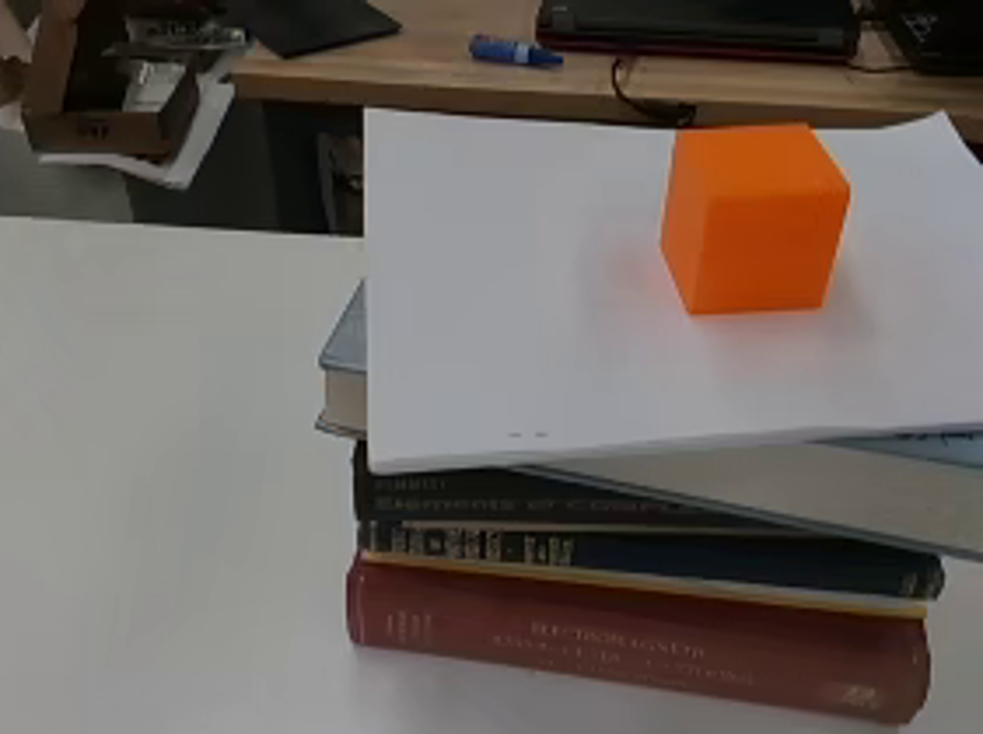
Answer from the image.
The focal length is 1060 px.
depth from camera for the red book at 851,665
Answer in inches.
16.7 inches
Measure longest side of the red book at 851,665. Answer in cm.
23.6 centimeters
